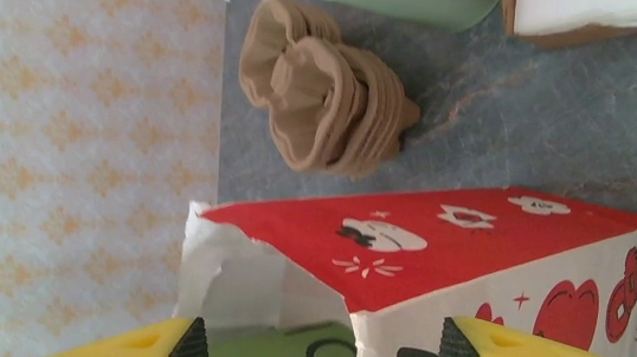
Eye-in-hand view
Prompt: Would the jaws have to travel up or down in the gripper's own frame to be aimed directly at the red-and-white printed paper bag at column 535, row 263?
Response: down

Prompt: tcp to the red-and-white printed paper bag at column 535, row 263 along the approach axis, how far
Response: 7.4 centimeters

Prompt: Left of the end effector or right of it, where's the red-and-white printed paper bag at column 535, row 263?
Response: right

